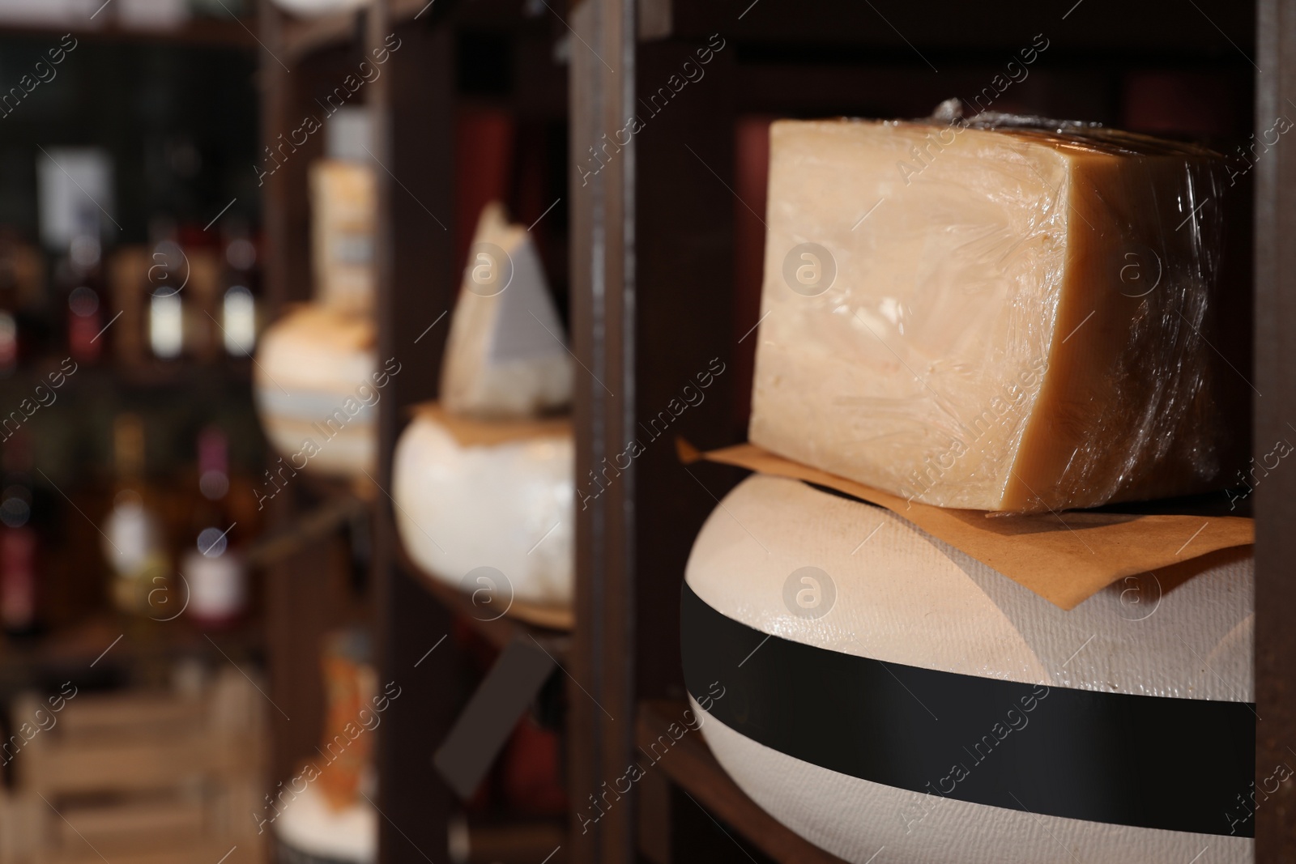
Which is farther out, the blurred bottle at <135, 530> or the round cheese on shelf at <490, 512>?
blurred bottle
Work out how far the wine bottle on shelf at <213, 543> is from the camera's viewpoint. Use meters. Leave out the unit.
2.94
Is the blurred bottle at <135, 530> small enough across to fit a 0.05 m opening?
no
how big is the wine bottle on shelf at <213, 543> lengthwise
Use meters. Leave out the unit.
0.31
